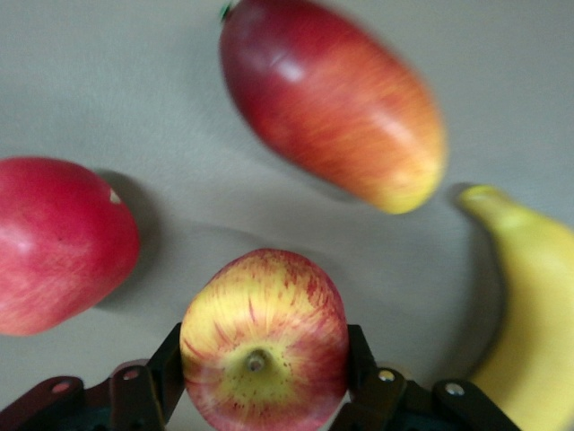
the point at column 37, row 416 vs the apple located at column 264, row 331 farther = apple located at column 264, row 331
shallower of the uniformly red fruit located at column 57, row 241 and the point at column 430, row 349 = uniformly red fruit located at column 57, row 241
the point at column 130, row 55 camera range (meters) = 0.19
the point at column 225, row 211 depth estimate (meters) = 0.20
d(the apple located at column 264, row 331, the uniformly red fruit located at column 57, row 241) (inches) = 3
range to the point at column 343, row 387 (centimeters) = 13
